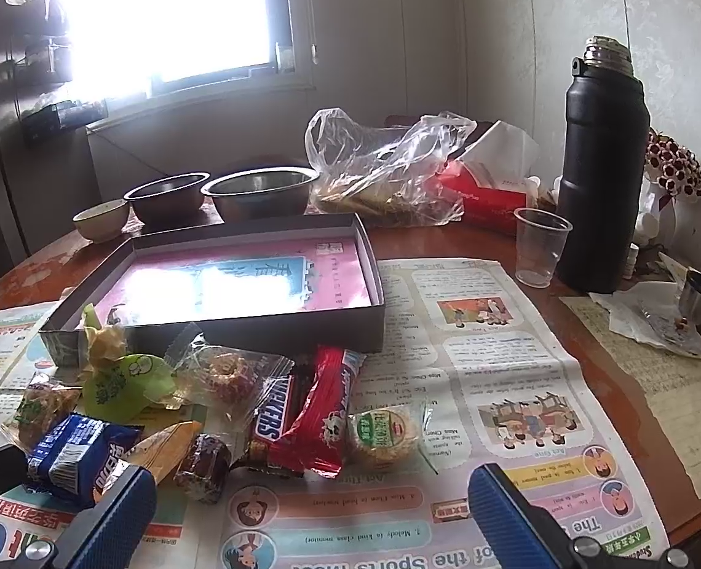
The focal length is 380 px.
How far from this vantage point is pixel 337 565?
138 millimetres

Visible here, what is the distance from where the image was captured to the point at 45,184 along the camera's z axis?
894 mm

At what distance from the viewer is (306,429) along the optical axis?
0.180m

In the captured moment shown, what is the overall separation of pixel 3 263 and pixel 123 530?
1115mm

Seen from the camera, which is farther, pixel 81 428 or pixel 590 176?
pixel 590 176

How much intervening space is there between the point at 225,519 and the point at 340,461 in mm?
69

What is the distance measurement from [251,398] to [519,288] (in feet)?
0.985

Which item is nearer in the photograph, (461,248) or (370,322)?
(370,322)

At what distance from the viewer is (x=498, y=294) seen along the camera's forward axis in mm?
355

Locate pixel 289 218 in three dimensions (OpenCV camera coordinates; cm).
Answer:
(-7.3, -8.3, 45.9)

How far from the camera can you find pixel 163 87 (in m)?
1.255

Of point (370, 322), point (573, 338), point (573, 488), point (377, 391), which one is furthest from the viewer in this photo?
point (573, 338)

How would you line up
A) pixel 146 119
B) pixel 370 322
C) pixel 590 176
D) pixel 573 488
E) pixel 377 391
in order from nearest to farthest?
pixel 573 488, pixel 377 391, pixel 370 322, pixel 590 176, pixel 146 119

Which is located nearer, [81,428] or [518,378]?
[81,428]

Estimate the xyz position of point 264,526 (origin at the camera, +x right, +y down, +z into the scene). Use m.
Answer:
(-0.042, 0.119, 0.156)

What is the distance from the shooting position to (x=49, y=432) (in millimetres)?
179

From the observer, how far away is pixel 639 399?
23.1 centimetres

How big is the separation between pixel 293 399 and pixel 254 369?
0.098ft

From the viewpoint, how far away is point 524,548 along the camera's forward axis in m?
0.067

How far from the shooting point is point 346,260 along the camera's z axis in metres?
0.410

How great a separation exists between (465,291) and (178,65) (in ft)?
4.894

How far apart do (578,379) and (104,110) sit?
150.6 cm

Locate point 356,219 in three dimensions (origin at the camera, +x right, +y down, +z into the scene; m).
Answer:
(0.008, -0.077, 0.445)
